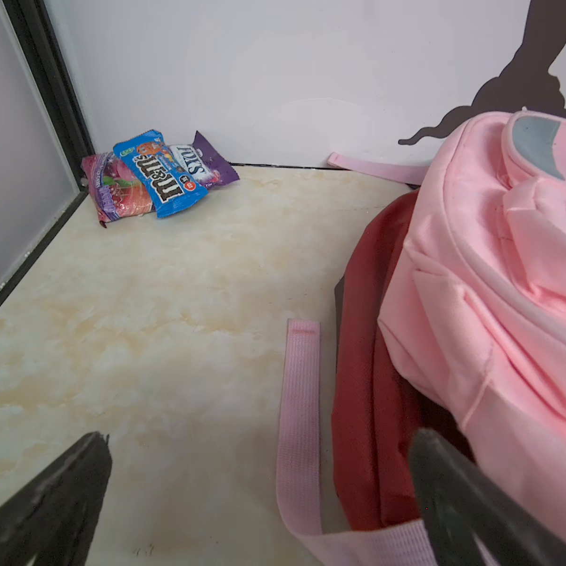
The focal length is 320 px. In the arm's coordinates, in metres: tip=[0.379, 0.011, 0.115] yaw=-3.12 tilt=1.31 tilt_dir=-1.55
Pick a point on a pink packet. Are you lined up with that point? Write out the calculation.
Pink packet: pixel (118, 192)
Where the gripper would land if it went straight down: (253, 537)
Error right in the picture ~ -0.151 m
Error up in the picture ~ 0.288 m
Picture right, in the arm's axes = (cos(yaw), sin(yaw)) = (cos(-3.12), sin(-3.12)) = (-1.000, -0.022)
Picture up, in the arm's axes = (-sin(yaw), cos(yaw)) = (0.022, -1.000)
Move = error right * picture right + error up * picture up = -0.151 * (-1.000, -0.022) + 0.288 * (0.022, -1.000) = (0.157, -0.285) m
New position = tip + move = (0.379, 0.011) + (0.157, -0.285) = (0.536, -0.274) m
Length of the move = sqrt(0.157**2 + (-0.285)**2) = 0.325 m
Lined up (within 0.02 m)? 0.325 >= 0.02, so no
